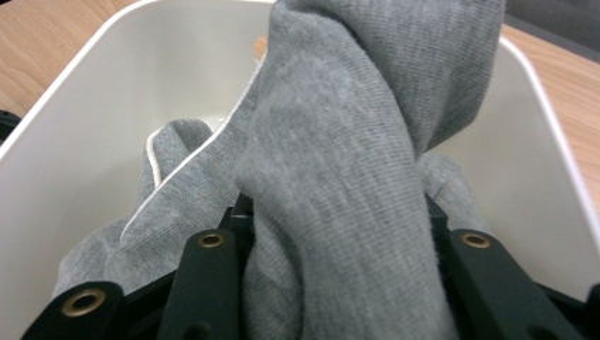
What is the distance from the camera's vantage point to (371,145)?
62mm

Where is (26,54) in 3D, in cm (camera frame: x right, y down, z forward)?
(-24.6, -10.4, 27.6)

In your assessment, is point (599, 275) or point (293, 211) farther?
point (599, 275)

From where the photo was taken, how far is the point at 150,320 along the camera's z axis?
0.216 ft

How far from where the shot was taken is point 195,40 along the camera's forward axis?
178 millimetres

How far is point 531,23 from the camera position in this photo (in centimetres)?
124.7

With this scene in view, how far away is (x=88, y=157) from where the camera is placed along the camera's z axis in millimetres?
145

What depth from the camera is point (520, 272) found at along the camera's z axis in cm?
6.2

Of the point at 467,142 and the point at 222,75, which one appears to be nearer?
the point at 467,142

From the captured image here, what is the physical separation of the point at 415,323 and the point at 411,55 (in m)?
0.054

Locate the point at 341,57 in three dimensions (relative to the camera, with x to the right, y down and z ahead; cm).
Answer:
(0.9, -2.5, 6.8)

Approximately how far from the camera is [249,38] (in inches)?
6.93

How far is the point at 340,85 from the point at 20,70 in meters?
0.329

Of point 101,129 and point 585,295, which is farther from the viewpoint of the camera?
point 101,129

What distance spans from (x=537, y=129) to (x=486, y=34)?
0.259 feet

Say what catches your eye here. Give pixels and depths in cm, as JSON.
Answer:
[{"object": "tub wall", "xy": [85, 142], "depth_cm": 14.2}, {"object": "cloth", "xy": [340, 142], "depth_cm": 6.3}]

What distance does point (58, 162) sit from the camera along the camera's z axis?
0.424 feet

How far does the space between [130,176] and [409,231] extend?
0.166 m
